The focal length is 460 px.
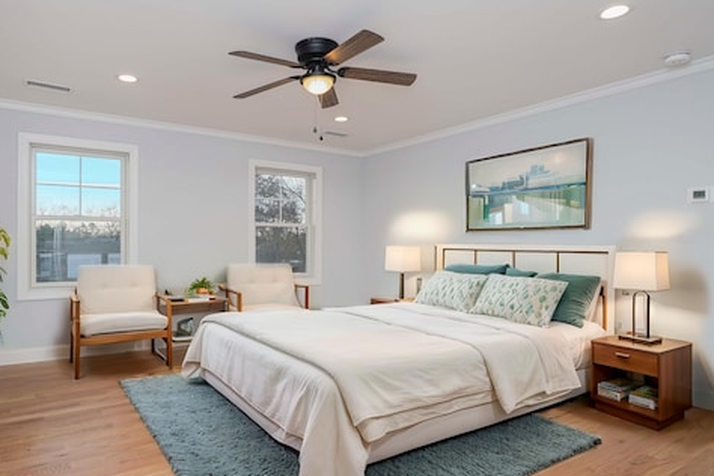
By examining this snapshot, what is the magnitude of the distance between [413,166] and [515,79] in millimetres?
2098

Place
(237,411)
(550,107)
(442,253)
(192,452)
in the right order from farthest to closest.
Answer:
(442,253) > (550,107) > (237,411) > (192,452)

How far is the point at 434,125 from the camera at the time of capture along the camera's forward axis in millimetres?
5084

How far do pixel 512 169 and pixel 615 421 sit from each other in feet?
7.70

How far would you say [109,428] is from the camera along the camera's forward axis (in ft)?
8.98

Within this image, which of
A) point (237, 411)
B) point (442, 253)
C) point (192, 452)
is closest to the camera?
point (192, 452)

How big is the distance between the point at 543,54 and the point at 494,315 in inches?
74.8

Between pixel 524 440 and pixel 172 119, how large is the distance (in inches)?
165

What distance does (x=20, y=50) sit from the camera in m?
2.85

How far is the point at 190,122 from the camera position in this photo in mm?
4756

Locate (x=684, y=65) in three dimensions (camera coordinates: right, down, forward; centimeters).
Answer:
(227, -121, 349)

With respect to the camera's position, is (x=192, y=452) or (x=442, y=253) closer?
(x=192, y=452)

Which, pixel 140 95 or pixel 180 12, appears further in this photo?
pixel 140 95

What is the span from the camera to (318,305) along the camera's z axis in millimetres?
6021

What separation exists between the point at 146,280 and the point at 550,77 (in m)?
4.07

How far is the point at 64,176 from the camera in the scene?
4369 millimetres

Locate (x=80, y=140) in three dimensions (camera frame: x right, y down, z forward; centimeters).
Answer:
(-275, -97, 431)

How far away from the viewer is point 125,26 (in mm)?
2591

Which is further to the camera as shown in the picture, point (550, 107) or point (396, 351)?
point (550, 107)

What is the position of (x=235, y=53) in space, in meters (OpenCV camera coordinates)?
(-0.66, -0.99, 2.42)

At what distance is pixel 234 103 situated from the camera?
4096 mm

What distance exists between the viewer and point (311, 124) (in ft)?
16.0

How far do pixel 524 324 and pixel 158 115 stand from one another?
12.6ft
